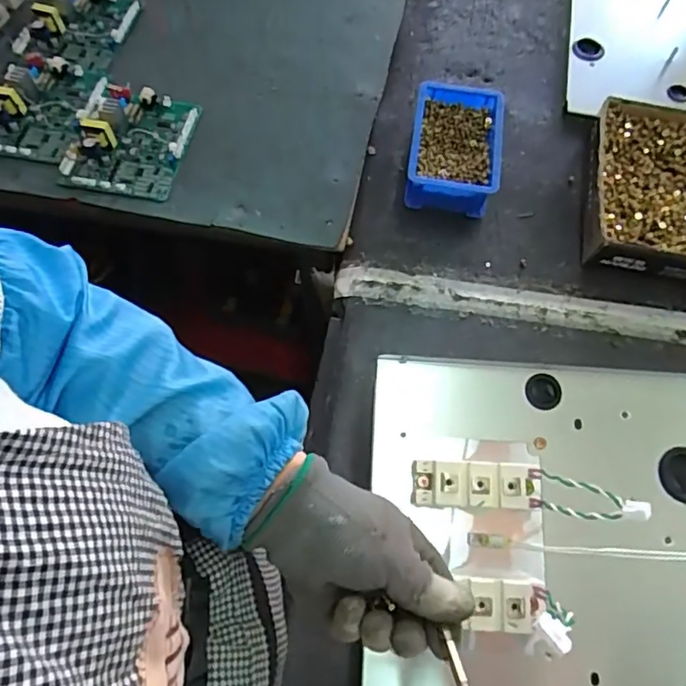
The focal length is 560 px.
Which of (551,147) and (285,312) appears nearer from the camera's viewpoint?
(551,147)

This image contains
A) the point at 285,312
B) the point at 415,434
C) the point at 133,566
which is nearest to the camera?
the point at 133,566

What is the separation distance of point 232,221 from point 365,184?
164 millimetres

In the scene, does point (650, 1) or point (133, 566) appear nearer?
point (133, 566)

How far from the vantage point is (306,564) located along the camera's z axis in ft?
1.135

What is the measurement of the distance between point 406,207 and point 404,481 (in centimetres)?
32.8

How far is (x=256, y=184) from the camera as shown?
2.176 feet

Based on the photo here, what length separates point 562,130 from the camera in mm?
702

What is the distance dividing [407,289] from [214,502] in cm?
34.2

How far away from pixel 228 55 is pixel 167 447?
582 mm

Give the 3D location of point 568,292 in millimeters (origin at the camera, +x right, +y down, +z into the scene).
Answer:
(248, -56, 610)

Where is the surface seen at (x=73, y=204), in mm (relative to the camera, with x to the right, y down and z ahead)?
(-316, -164, 658)

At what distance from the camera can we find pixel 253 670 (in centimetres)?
35.5

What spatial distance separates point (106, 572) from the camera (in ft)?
0.698

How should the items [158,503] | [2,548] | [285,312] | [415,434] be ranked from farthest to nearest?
[285,312], [415,434], [158,503], [2,548]

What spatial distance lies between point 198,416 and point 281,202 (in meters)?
0.369

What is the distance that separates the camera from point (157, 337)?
356 millimetres

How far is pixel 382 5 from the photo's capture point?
30.92 inches

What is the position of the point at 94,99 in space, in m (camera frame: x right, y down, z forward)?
(-0.315, -0.309, 0.702)

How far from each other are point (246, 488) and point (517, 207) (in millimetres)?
474

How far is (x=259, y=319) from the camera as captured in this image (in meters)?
1.081

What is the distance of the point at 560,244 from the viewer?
630 millimetres

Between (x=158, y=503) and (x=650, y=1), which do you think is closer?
(x=158, y=503)
